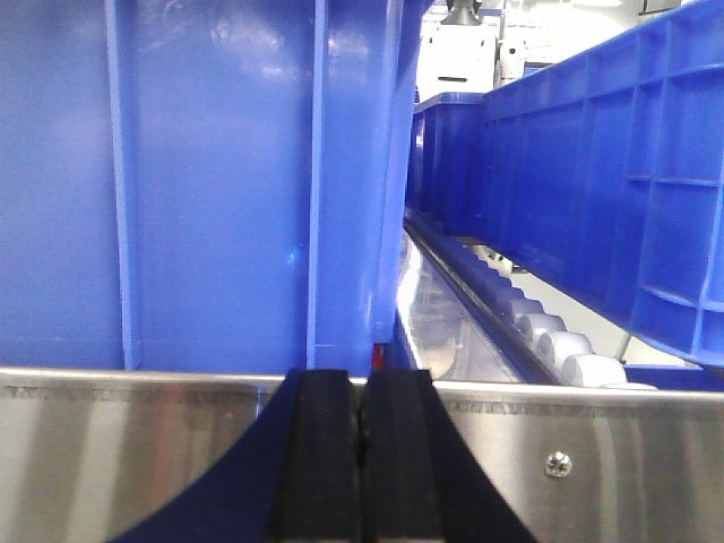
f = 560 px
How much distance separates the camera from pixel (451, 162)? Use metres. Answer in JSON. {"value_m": 0.675}
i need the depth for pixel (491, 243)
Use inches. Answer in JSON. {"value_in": 21.3}
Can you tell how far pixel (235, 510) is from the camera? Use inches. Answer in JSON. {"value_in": 2.7}
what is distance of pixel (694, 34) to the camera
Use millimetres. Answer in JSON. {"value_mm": 243}
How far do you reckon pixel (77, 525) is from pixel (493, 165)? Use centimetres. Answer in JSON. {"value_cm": 48.4}
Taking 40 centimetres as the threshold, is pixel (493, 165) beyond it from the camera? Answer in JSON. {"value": true}
